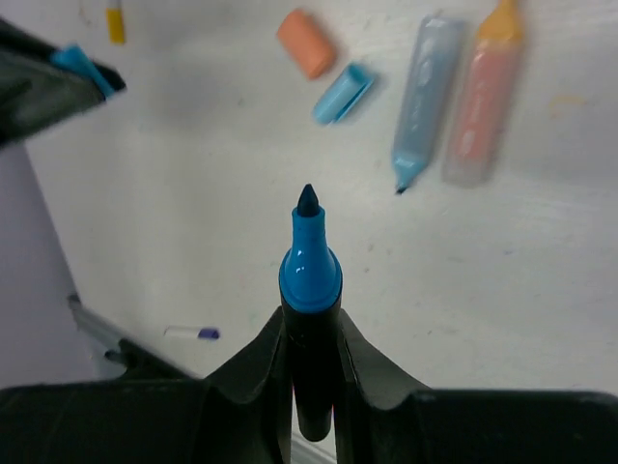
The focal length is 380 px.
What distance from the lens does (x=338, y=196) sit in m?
0.292

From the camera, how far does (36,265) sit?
70.0 centimetres

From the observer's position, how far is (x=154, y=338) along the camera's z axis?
0.598 meters

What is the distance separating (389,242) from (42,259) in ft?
2.340

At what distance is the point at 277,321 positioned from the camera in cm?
12.1

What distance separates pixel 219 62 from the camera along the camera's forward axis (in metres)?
0.313

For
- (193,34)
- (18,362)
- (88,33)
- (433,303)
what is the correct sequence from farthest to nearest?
1. (18,362)
2. (88,33)
3. (193,34)
4. (433,303)

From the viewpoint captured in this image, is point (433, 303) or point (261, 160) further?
point (261, 160)

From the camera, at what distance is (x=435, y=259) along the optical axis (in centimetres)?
26.2

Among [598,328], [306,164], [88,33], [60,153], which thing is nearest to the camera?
[598,328]

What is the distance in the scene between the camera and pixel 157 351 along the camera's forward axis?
0.605 metres

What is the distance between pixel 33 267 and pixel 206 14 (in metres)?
0.634

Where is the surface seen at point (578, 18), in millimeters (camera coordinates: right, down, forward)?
(123, -102, 176)

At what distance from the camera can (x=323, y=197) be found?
0.300 metres

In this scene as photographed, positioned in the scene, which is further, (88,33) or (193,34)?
(88,33)

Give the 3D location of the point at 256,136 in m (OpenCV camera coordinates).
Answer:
(-0.051, -0.085, 0.318)

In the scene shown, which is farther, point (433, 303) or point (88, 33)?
point (88, 33)

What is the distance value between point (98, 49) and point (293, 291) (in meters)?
0.441

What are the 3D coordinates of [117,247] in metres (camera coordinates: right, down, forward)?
(-0.294, 0.014, 0.557)

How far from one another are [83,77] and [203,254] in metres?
0.245

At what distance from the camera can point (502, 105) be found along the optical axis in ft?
0.656

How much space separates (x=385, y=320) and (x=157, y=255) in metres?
0.324

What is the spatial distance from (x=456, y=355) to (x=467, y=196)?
122mm
